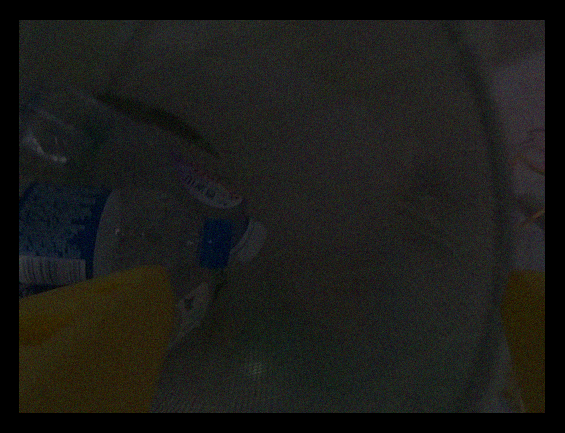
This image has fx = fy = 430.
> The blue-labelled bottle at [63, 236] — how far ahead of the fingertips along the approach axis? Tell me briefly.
4.2 in in the pointing direction.
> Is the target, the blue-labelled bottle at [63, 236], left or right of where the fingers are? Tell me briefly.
Looks like left.
